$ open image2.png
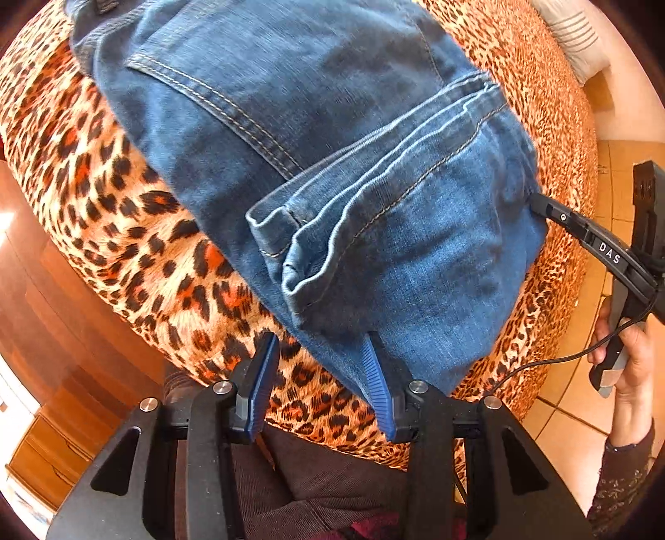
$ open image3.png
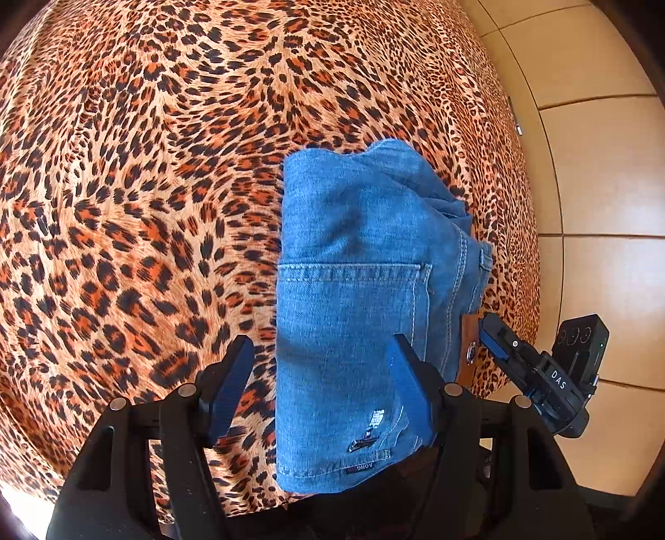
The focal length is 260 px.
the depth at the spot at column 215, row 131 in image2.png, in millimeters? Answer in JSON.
{"result_mm": 80}
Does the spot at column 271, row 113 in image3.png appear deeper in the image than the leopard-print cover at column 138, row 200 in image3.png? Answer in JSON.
{"result": true}
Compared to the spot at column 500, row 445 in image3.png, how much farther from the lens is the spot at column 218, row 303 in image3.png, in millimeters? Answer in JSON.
{"result_mm": 80}
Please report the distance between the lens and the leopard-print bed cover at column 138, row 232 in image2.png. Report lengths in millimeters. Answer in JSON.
{"result_mm": 98}
